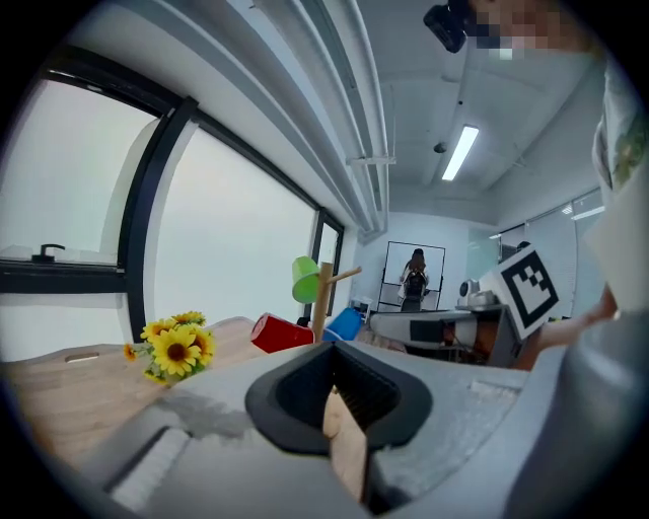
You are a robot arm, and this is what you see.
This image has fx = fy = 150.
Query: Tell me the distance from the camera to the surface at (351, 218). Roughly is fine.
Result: 2.2 m
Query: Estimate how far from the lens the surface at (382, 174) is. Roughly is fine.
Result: 1.3 m
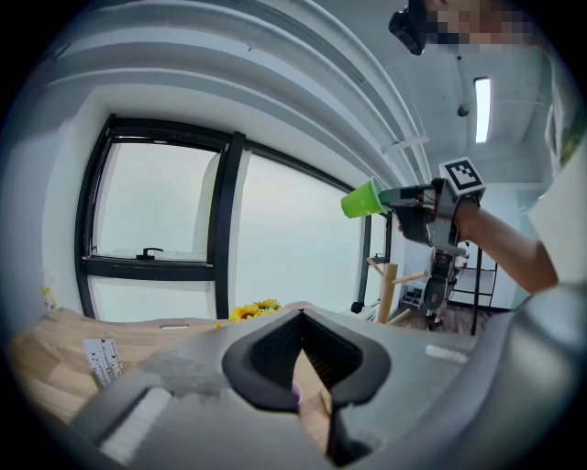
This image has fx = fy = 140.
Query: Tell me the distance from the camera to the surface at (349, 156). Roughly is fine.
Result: 1.0 m
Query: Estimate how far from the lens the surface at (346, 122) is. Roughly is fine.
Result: 0.8 m
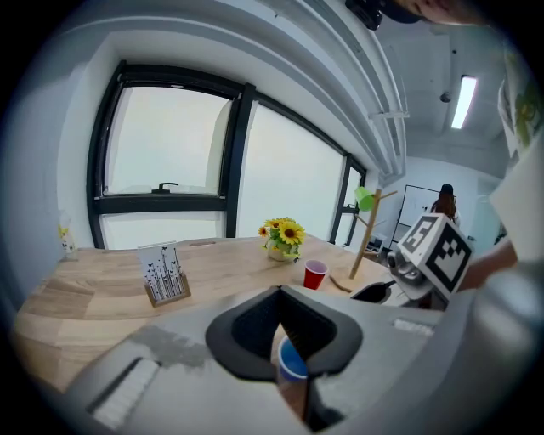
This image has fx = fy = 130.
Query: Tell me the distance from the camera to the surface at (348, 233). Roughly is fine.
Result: 2.5 m
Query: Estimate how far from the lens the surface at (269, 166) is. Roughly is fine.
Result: 1.1 m
